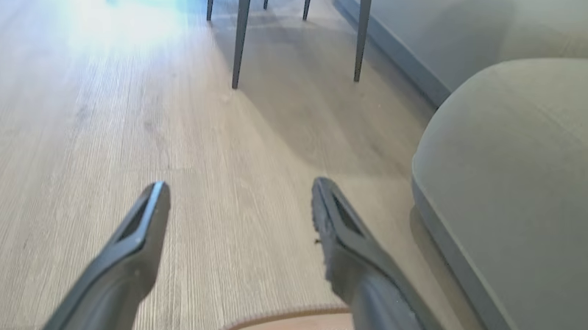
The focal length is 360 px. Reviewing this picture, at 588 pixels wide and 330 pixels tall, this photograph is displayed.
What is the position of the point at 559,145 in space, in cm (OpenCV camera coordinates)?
(30.8, -2.3, 44.7)

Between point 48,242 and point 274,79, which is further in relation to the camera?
point 274,79

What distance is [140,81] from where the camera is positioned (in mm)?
981

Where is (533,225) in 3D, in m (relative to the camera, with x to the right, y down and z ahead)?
(0.288, 0.072, 0.468)

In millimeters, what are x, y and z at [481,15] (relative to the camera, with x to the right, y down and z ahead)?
(429, -347, 851)

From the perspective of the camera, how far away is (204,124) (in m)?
0.89

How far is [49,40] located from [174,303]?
1.03 meters

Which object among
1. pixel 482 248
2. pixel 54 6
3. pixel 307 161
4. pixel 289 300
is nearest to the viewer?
pixel 482 248

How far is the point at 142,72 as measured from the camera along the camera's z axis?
3.332ft

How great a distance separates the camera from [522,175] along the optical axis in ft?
1.57

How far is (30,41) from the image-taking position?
3.487ft

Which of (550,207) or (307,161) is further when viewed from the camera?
(307,161)

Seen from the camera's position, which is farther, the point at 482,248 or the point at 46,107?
the point at 46,107

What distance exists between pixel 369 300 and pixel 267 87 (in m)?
1.01

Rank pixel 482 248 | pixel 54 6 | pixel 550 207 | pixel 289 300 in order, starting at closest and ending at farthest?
pixel 550 207
pixel 482 248
pixel 289 300
pixel 54 6

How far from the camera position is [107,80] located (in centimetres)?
96.5

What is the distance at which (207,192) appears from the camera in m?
0.73

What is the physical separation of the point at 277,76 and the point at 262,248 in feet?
2.00

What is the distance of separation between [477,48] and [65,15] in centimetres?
136.6

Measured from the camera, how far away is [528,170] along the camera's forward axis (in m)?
0.47

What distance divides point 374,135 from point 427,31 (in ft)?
1.12

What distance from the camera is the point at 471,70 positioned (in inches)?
34.52

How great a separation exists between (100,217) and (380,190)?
0.58 meters
